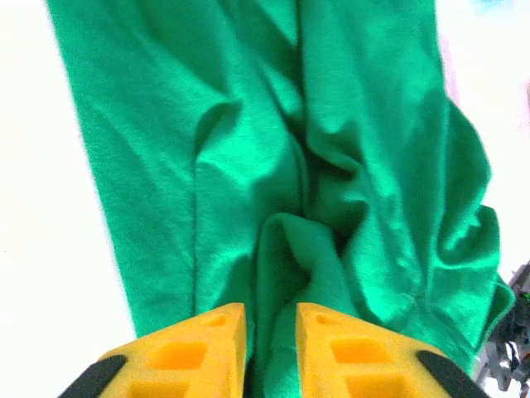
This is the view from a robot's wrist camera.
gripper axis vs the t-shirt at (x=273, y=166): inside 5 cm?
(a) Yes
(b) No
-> a
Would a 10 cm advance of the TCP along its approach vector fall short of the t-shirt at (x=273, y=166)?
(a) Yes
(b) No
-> b
